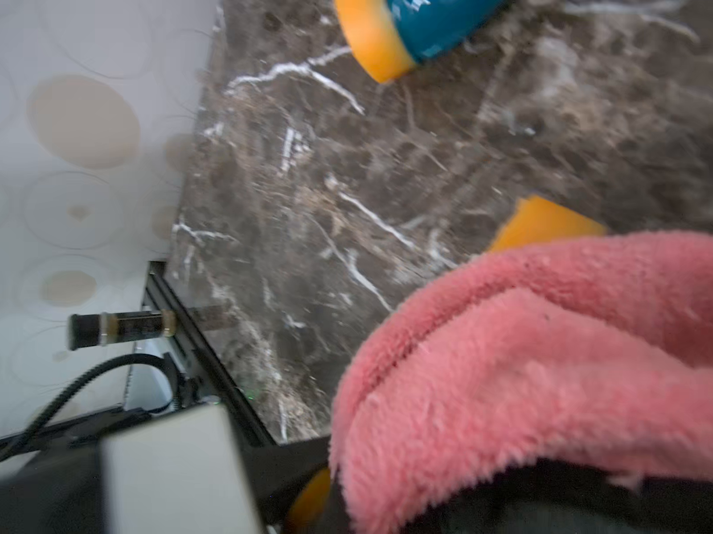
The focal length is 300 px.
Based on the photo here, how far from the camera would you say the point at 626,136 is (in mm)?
128

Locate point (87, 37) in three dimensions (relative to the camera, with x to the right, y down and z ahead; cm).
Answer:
(-32.0, -25.6, 38.1)

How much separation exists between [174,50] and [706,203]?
57.3 cm

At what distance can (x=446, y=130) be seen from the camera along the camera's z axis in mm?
186

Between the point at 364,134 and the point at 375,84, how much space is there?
0.035m

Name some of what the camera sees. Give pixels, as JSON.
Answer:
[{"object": "cloth folds", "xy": [554, 370]}]

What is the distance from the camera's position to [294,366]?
0.280 m

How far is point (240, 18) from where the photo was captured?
0.359 metres

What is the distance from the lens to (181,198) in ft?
1.505

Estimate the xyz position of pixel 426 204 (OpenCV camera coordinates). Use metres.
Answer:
(0.047, -0.039, 0.194)

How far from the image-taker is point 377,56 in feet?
0.566

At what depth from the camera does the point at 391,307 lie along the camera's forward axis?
0.693 ft

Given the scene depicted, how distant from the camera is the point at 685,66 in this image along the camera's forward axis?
11.6 cm

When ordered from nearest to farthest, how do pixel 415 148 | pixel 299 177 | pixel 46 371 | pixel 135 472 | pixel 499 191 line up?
pixel 135 472
pixel 499 191
pixel 415 148
pixel 299 177
pixel 46 371

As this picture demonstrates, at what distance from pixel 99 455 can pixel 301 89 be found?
0.292 metres

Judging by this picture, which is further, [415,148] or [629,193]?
[415,148]

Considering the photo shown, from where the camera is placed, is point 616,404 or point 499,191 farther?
point 499,191

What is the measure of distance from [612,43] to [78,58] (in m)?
0.535
